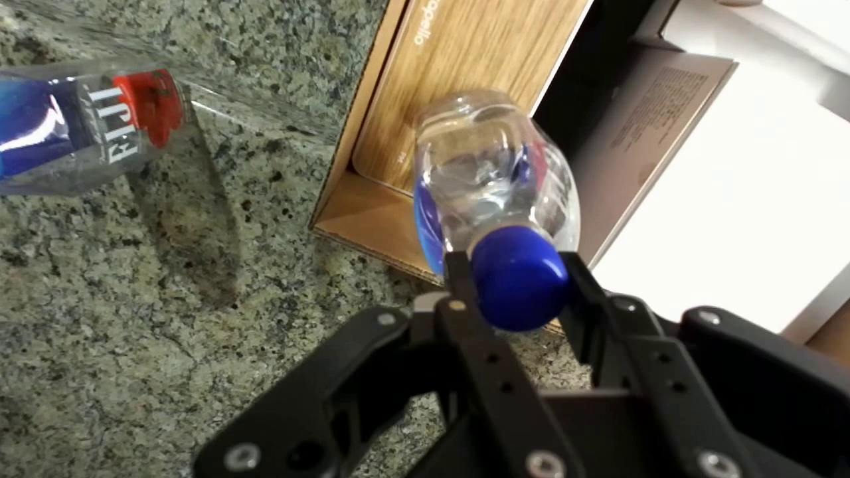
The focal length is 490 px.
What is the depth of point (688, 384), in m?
0.091
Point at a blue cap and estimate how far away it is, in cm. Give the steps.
Position in the image: (518, 266)
Opposite edges: (508, 226), (532, 328)
Size in the image = sqrt((532 - 508)**2 + (328 - 226)**2) = 105 px
Real size ~ 3.4 cm
Depth = focal length * real size / size in the image = 490 * 3.4 / 105 = 15.9 cm
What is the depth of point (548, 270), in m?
0.148
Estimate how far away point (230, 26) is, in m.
0.436
